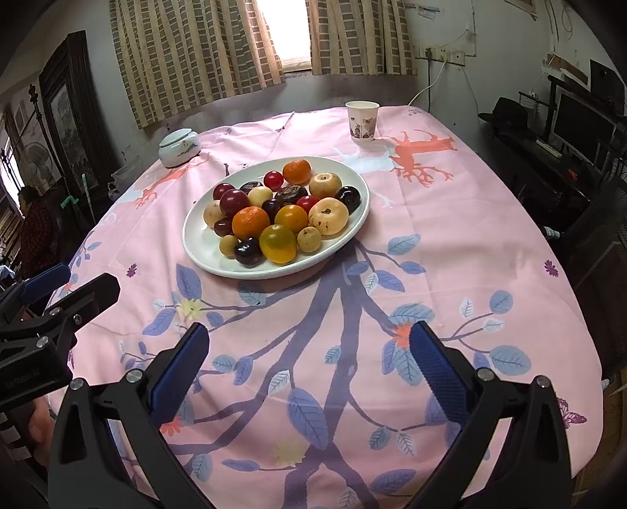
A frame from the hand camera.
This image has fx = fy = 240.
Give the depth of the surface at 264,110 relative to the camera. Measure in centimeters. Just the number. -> 107.7
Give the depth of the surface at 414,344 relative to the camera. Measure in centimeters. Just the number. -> 10.5
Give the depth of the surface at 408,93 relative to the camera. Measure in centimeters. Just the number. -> 92.0
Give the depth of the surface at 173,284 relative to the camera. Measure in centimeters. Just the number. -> 26.7
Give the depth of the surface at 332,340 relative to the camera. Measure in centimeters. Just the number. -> 20.3
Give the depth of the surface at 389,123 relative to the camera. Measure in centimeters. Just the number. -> 53.3
